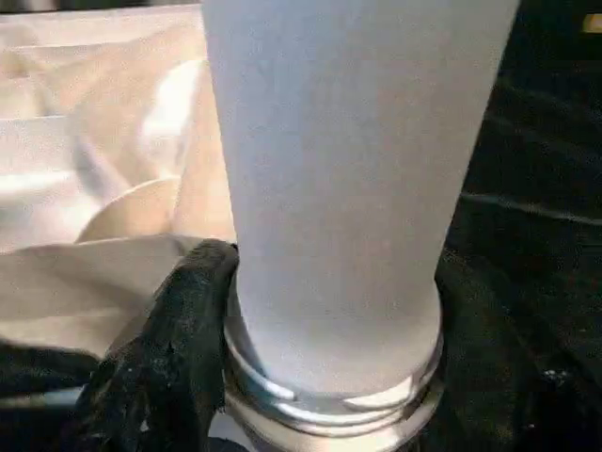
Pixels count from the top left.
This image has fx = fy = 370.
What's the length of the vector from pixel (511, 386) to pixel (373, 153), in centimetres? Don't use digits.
Five centimetres.
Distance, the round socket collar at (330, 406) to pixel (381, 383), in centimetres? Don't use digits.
One centimetre.
